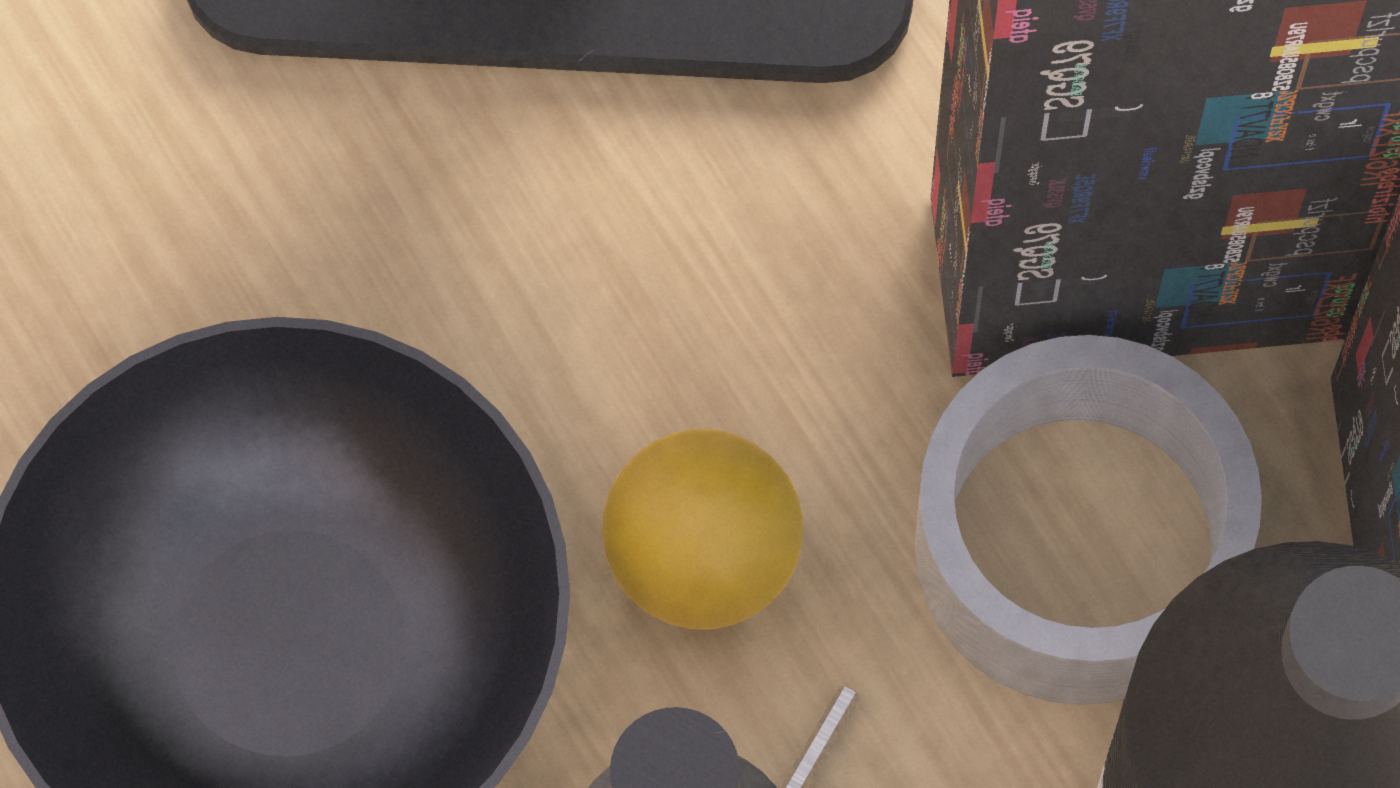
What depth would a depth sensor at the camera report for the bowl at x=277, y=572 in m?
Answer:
1.27 m
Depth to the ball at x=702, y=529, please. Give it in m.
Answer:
1.22 m
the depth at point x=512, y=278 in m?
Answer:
1.31 m
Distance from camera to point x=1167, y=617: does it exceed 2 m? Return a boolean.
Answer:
false
